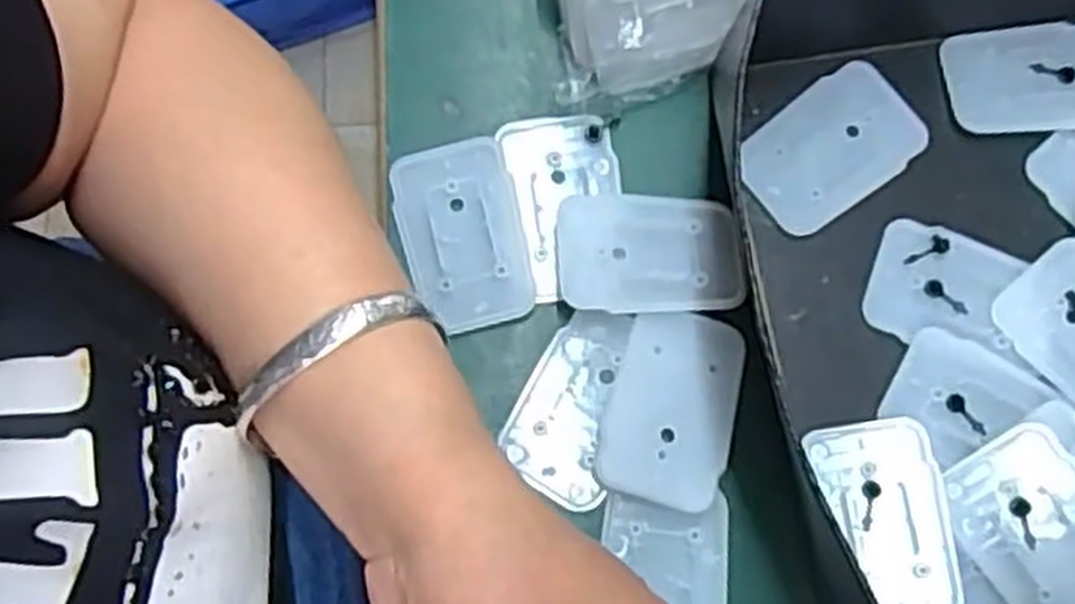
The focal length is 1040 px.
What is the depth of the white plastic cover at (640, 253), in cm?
37.7
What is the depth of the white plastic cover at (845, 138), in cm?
39.5
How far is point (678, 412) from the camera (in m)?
0.363
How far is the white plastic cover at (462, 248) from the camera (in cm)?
38.1
